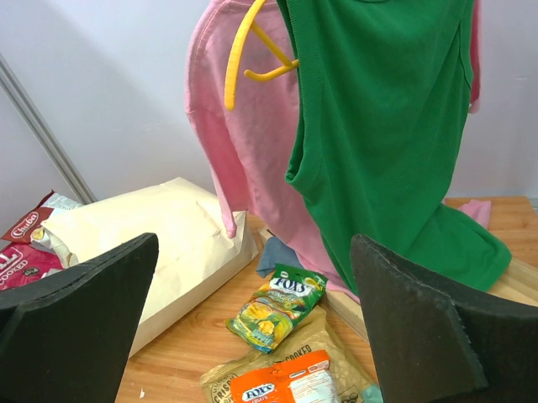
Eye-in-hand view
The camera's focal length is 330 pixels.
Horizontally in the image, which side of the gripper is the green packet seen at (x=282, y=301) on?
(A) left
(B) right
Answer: B
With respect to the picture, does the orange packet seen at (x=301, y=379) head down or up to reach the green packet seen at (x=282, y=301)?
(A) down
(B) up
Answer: B
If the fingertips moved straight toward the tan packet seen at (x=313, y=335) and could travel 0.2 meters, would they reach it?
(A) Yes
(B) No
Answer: B
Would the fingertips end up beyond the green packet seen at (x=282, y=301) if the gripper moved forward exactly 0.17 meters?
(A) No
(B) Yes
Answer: B
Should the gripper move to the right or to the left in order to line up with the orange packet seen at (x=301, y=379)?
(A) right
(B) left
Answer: A
